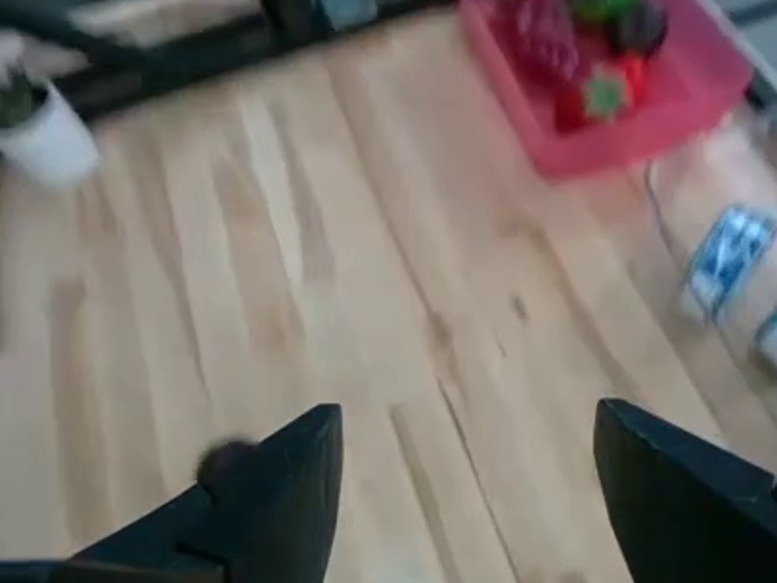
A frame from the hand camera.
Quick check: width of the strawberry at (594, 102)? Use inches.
Probably around 1.6 inches.
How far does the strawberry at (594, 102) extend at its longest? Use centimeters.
I'd put the strawberry at (594, 102) at 6.2 centimeters.
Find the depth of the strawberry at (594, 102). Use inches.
The camera is 20.3 inches from the strawberry at (594, 102).
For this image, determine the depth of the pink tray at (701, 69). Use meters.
Close to 0.561 meters.
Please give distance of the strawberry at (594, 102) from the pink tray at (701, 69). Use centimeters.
12.8 centimeters or so.
